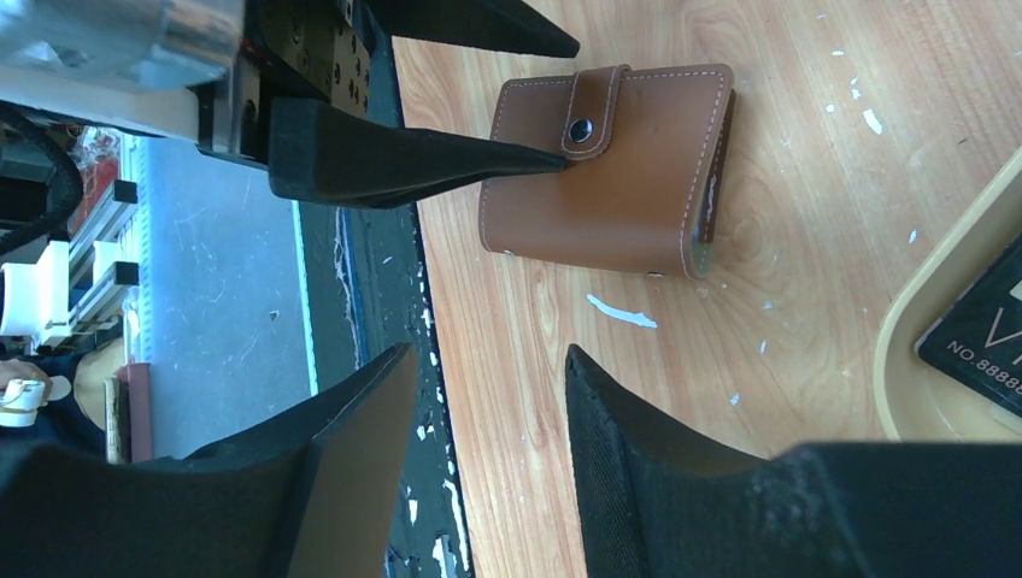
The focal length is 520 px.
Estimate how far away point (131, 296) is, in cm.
63.6
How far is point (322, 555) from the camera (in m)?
0.08
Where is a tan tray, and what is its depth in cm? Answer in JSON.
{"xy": [931, 408], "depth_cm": 14.8}
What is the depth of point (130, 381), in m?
0.56
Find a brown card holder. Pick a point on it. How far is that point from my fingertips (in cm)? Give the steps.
Where the fingertips would meet: pixel (485, 354), depth ≈ 14.9 cm
Brown card holder: pixel (618, 216), depth ≈ 18.9 cm
Forward = object depth − fingertip depth = 18.9 − 14.9 = 4.0 cm
Right of the fingertips ≈ 4.7 cm
Down from the fingertips ≈ -4.5 cm
Total distance = √(forward² + right² + down²) = √(4.0² + 4.7² + (-4.5)²) = 7.6 cm
